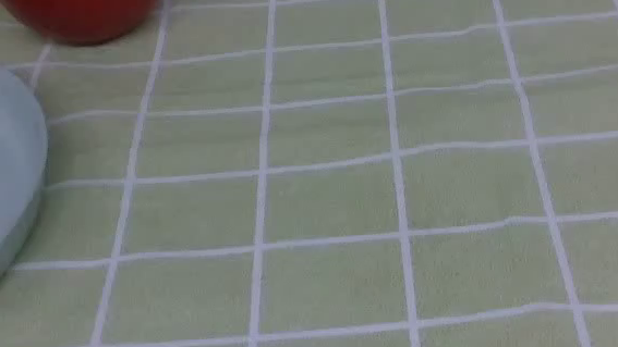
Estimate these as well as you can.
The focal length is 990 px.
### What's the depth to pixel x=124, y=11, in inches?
16.3 inches or so.

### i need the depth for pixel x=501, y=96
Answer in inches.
Somewhere near 14.4 inches.

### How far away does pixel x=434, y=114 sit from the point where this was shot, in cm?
Roughly 36.1 centimeters.

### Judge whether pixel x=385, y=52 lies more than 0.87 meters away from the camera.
no

